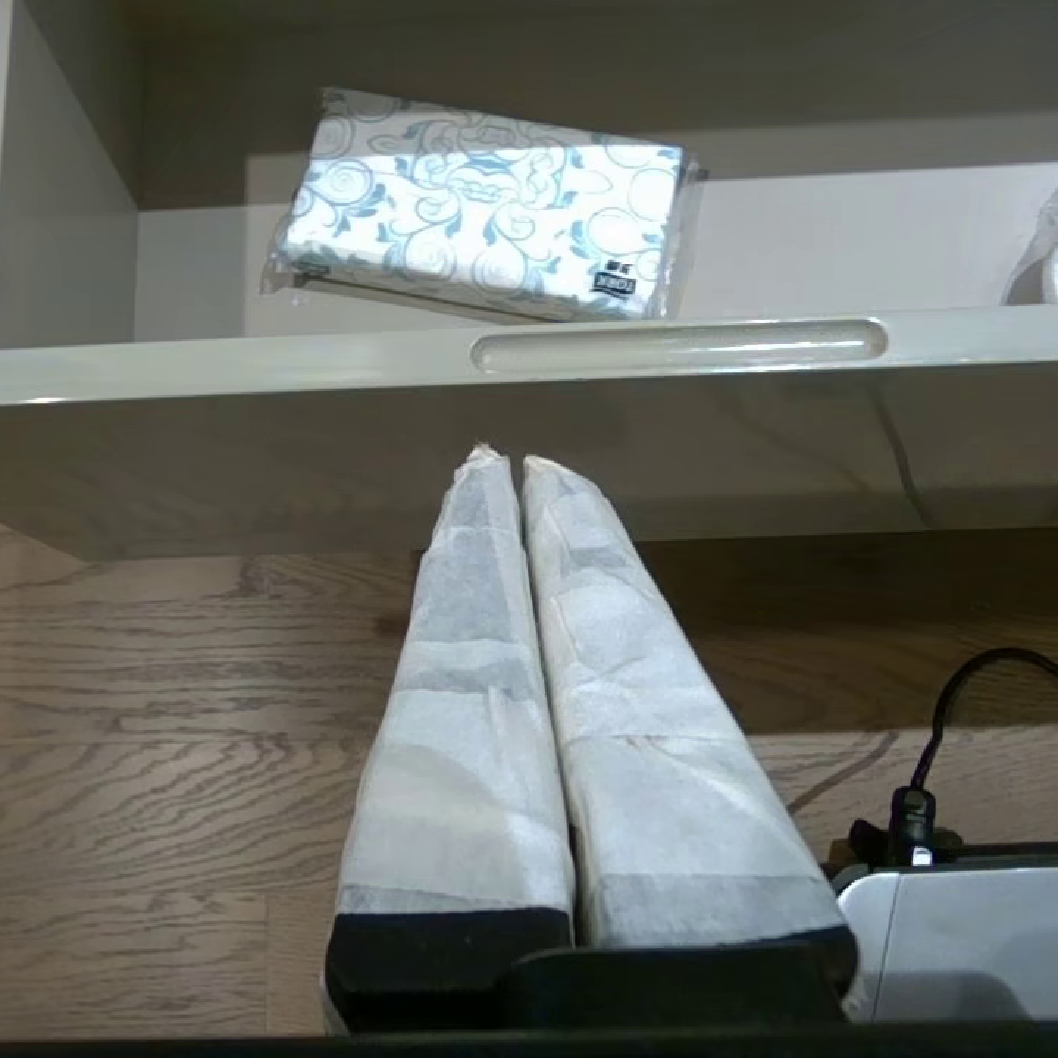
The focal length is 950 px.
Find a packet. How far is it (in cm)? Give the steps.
Pixel: (490, 206)
Edge pixels: (299, 184), (674, 249)
Size in the image = √((674 − 299)² + (249 − 184)²) = 381 px
True size ≈ 19.8 cm
Depth = focal length × true size ÷ size in the image = 950 × 19.8 ÷ 381 = 49.4 cm
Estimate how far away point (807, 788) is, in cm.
83.1
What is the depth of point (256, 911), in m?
0.832
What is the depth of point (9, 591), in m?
0.907
